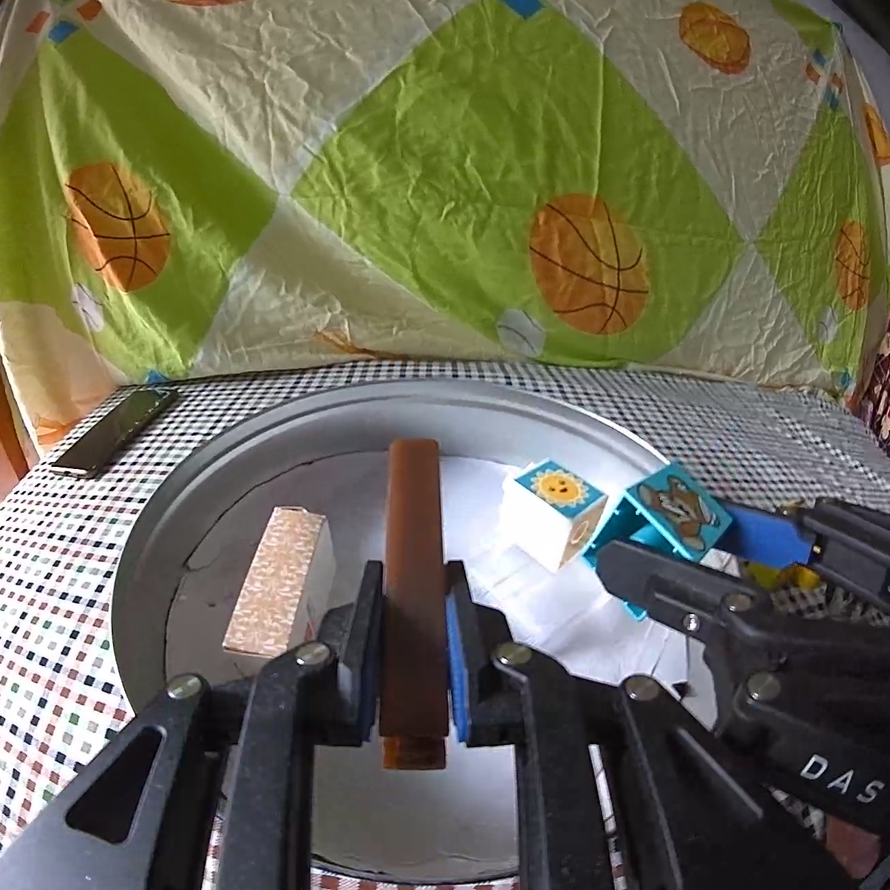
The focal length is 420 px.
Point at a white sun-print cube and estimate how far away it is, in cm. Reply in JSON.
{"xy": [556, 511], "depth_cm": 17.0}
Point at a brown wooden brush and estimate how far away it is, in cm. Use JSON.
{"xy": [413, 548], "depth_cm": 11.3}
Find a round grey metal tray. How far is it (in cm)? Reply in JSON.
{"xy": [153, 521], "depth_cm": 16.9}
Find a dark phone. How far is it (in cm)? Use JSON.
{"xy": [115, 432], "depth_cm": 33.8}
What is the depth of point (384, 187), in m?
0.33
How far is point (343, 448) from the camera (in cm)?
27.8
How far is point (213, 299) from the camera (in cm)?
38.6
